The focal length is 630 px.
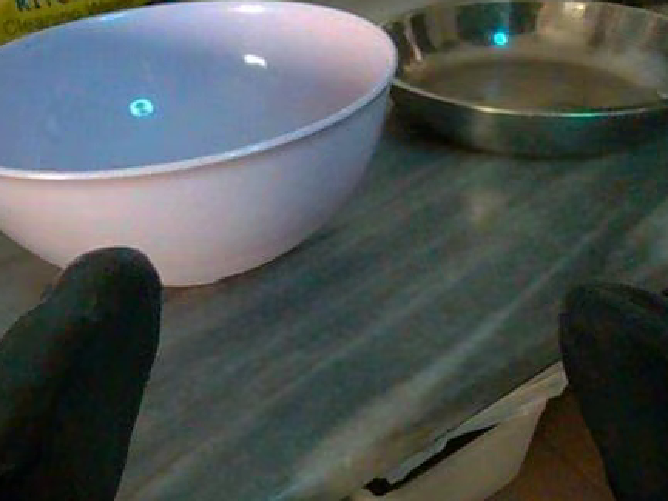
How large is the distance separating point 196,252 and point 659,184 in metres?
0.182

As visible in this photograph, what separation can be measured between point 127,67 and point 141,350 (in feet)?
0.605

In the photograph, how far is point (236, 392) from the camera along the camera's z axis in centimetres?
17.0

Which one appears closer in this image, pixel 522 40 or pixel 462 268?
pixel 462 268

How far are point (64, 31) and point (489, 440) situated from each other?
70.1 centimetres

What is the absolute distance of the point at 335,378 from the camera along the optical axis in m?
0.172

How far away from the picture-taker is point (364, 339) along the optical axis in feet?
0.602

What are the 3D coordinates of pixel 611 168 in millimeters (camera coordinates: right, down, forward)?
(112, -33, 254)

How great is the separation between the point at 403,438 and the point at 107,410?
101 millimetres

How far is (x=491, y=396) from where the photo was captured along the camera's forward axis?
6.91 inches

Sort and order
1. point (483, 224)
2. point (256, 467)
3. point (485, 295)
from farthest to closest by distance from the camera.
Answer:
point (483, 224) > point (485, 295) > point (256, 467)

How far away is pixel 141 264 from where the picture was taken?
0.092m

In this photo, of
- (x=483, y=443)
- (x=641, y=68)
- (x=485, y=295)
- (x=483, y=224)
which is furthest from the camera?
(x=483, y=443)

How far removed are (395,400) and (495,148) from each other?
0.126m

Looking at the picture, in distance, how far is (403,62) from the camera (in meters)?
0.312

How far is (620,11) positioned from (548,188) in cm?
12.7

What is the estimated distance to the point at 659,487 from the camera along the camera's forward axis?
7.4cm

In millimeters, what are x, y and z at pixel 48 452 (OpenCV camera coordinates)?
(-29, 21, 62)

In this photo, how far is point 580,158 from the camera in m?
0.255

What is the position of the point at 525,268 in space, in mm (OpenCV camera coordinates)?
(63, 6, 206)

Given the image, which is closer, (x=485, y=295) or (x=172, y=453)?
(x=172, y=453)

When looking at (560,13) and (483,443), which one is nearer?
(560,13)

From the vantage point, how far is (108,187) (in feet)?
0.457
